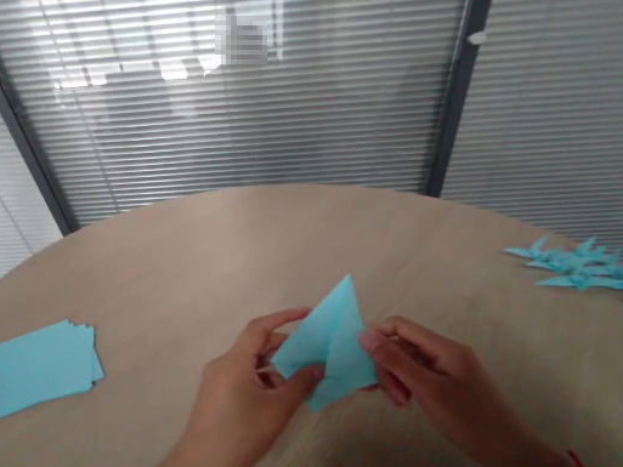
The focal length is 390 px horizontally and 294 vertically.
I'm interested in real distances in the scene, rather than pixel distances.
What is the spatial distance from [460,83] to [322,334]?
0.967 m

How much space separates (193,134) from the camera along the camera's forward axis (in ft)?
6.196

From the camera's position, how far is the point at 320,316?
0.296m

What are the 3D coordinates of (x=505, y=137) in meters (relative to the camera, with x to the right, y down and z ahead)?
(0.486, -0.334, 1.128)

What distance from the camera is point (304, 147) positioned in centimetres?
176.0

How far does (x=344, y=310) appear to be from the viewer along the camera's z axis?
0.296m

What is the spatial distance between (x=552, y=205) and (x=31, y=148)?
1.465 metres

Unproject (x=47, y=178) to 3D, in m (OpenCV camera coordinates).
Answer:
(-0.713, -0.200, 0.924)

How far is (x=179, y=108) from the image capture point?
2.018 metres

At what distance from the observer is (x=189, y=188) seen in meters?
1.802

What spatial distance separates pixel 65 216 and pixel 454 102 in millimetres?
1136

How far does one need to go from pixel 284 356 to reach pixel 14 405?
0.272m

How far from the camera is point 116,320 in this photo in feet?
1.451

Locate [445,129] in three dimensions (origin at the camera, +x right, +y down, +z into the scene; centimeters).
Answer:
(33.2, -35.8, 108.4)

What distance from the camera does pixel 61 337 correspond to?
1.318ft

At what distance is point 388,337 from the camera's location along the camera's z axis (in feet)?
0.981
